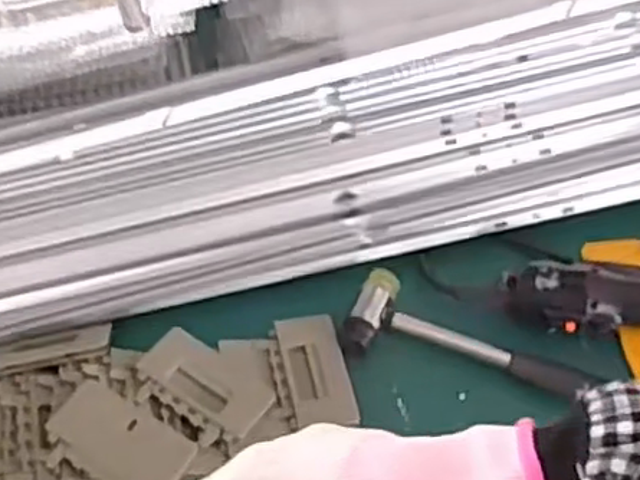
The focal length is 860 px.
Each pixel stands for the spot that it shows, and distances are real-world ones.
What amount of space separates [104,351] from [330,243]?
0.172 m

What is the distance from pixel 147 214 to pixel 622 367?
1.149 feet

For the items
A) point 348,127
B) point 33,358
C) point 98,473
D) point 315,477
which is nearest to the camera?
point 315,477

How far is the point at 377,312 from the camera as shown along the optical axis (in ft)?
1.954

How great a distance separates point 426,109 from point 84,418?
0.335 metres

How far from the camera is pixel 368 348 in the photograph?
23.06 inches

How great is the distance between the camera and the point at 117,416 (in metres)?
0.541

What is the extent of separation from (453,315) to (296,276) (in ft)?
0.374

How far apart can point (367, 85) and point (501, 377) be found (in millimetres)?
240

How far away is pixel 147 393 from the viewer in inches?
21.83

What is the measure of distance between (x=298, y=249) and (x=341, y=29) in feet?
0.543

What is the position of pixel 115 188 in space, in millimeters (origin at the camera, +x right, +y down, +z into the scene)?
(-148, -37, 630)

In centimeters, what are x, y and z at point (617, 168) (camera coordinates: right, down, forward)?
(22.5, -5.4, 64.6)

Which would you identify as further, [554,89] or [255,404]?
[554,89]

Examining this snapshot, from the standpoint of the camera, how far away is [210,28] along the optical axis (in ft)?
2.523

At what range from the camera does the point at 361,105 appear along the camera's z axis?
0.653 meters

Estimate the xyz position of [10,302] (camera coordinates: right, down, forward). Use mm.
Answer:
(-217, 44, 612)

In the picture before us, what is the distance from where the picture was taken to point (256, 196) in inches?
25.64

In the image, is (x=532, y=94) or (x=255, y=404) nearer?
(x=255, y=404)

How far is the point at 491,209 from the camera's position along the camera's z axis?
631 mm

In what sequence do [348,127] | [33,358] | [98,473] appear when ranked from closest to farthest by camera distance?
1. [98,473]
2. [33,358]
3. [348,127]

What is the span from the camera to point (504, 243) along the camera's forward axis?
2.066 ft
